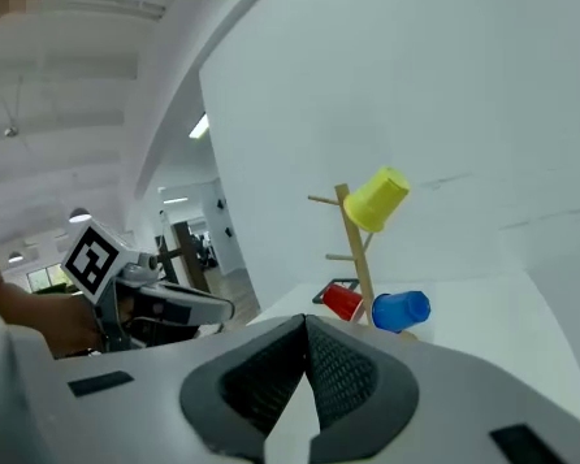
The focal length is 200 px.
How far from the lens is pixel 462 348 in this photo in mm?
251

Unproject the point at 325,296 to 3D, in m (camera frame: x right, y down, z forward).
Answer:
(0.072, 0.135, 0.388)

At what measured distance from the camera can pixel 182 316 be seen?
0.600 ft

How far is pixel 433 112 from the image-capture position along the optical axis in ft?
1.253

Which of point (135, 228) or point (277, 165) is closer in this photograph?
point (277, 165)

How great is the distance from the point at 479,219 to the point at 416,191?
0.615 ft

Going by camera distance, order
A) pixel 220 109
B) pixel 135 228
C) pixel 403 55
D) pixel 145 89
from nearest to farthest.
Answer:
1. pixel 403 55
2. pixel 220 109
3. pixel 145 89
4. pixel 135 228

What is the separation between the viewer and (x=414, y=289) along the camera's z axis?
1.655 feet

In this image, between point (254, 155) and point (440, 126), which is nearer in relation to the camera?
point (440, 126)

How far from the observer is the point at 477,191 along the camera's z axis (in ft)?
1.199

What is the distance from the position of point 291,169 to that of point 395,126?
407 millimetres

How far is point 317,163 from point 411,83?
0.388 meters

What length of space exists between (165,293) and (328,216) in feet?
1.925

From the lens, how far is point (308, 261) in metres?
0.811

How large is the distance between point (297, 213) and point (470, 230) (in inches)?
23.42

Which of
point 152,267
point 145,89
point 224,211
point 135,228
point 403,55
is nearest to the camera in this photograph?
point 152,267

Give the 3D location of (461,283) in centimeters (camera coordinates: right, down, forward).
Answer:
(47.3, 15.3, 42.3)

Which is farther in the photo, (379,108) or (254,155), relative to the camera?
(254,155)

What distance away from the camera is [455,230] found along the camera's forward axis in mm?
427

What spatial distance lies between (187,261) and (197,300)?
2.073 metres

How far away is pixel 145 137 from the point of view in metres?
1.913

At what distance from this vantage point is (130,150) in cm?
250.8

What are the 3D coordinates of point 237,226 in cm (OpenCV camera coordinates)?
(-29.8, -2.8, 109.4)
